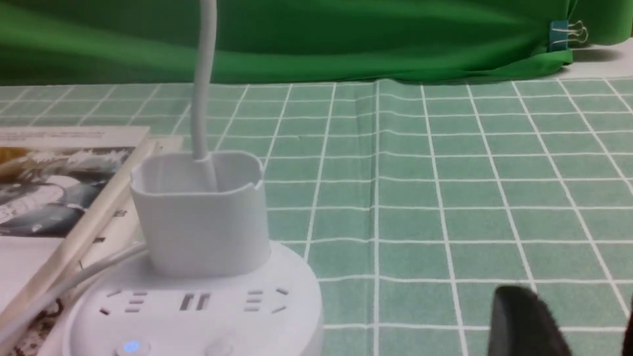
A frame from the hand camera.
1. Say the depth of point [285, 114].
58.4 centimetres
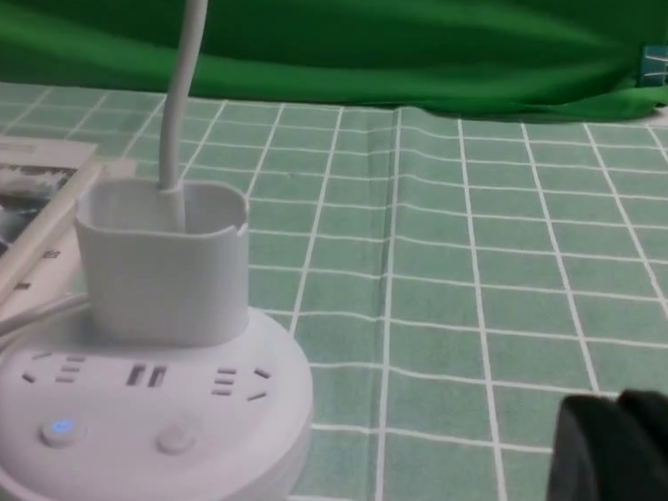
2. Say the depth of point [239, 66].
64.5 centimetres
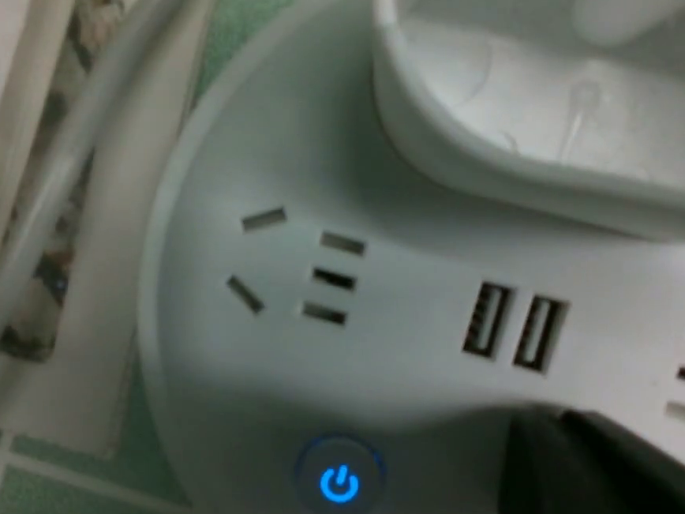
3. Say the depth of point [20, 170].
13.0 centimetres
